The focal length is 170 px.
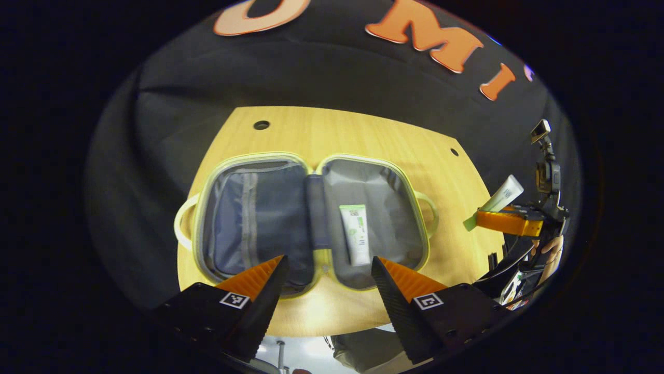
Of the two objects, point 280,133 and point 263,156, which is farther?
point 280,133

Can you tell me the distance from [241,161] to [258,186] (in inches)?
3.06

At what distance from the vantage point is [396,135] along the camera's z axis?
0.607 meters

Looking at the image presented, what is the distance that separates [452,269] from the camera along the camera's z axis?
0.969 feet

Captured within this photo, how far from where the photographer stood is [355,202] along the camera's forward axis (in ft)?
1.315

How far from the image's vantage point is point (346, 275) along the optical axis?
1.011 ft

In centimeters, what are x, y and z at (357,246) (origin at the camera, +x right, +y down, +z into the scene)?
(5.1, 12.6, 31.0)

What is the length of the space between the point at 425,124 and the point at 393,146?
303mm

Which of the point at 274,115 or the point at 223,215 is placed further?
the point at 274,115

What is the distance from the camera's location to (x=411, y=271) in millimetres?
104

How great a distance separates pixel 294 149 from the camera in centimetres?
46.5

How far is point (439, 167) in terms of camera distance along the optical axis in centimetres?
55.6

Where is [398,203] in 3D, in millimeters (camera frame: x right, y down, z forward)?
(172, 37, 402)

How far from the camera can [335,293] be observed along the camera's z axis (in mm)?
274

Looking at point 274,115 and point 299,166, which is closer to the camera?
point 299,166

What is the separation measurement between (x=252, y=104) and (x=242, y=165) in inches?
14.50

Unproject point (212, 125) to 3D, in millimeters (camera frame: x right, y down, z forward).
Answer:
(-508, -313, 523)

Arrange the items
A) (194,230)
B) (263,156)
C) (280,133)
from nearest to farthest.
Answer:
1. (194,230)
2. (263,156)
3. (280,133)

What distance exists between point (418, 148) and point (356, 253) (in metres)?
0.544

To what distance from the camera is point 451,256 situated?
1.050 ft

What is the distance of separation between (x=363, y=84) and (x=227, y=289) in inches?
25.23

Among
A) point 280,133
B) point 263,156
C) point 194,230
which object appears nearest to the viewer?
point 194,230

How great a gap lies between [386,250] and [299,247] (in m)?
0.199
